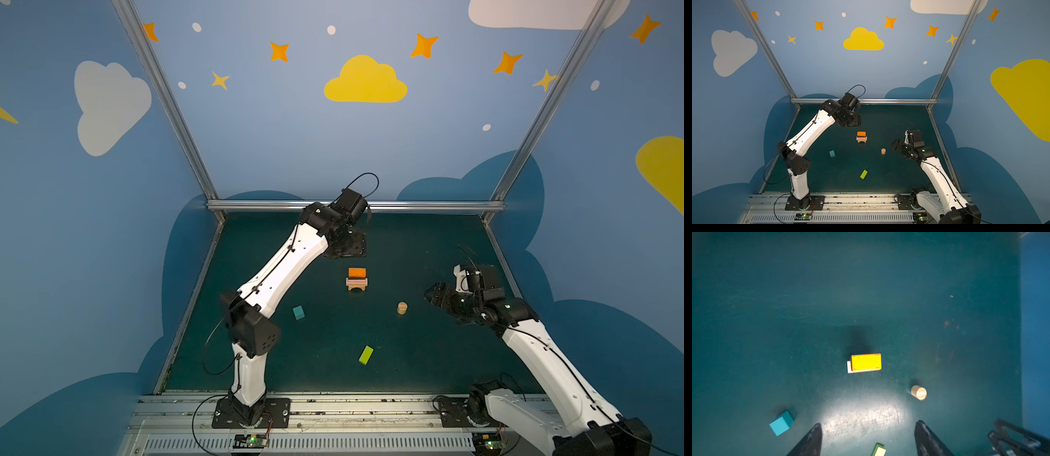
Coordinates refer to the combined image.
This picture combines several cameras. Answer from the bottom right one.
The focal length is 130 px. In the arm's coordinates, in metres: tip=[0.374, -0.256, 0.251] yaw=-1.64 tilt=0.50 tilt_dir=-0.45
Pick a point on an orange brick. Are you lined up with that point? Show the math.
Orange brick: at (866, 362)
Going straight down, the gripper lands at: (848, 375)
Gap right in the image ≈ 0.029 m
Gap up in the image ≈ 0.037 m
Image right, in the arm's axes = (cos(yaw), sin(yaw)) = (cos(-1.64), sin(-1.64)) = (-0.069, -0.998)
Image up, in the arm's axes = (-sin(yaw), cos(yaw)) = (0.998, -0.069)
Move = gap right * image right + gap up * image up = 0.029 * (-0.069, -0.998) + 0.037 * (0.998, -0.069) = (0.035, -0.031) m
New position = tip + move = (0.374, -0.256) + (0.035, -0.031) = (0.409, -0.287) m
Length of the move = sqrt(0.035^2 + (-0.031)^2) = 0.047 m
Lined up (within 0.02 m)? 0.047 >= 0.02, so no
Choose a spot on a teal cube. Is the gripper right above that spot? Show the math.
Teal cube: at (781, 423)
Going straight down, the gripper lands at: (848, 375)
Gap right in the image ≈ -0.146 m
Gap up in the image ≈ -0.087 m
Image right, in the arm's axes = (cos(yaw), sin(yaw)) = (cos(-1.64), sin(-1.64)) = (-0.069, -0.998)
Image up, in the arm's axes = (-sin(yaw), cos(yaw)) = (0.998, -0.069)
Move = gap right * image right + gap up * image up = -0.146 * (-0.069, -0.998) + (-0.087) * (0.998, -0.069) = (-0.077, 0.152) m
New position = tip + move = (0.374, -0.256) + (-0.077, 0.152) = (0.297, -0.104) m
Length of the move = sqrt((-0.077)^2 + 0.152^2) = 0.170 m
Lined up (within 0.02 m)? 0.170 >= 0.02, so no
